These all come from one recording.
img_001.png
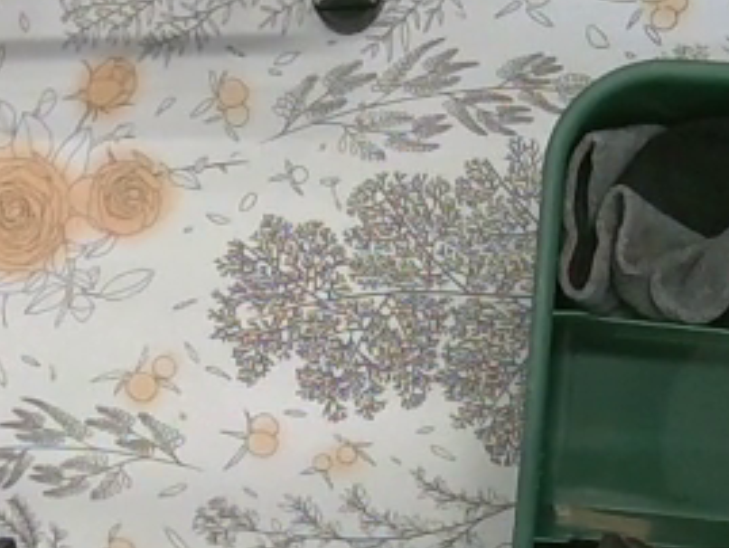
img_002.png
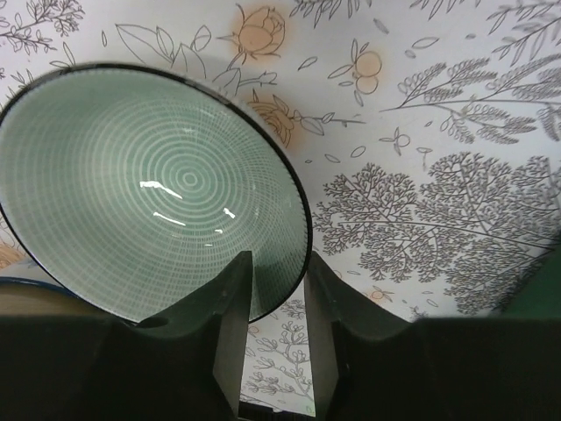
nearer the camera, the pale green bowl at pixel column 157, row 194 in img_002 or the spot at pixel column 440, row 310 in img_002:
The pale green bowl at pixel column 157, row 194 in img_002.
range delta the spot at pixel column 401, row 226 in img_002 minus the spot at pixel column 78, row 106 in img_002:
64 mm.
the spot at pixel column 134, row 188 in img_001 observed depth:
380 mm.
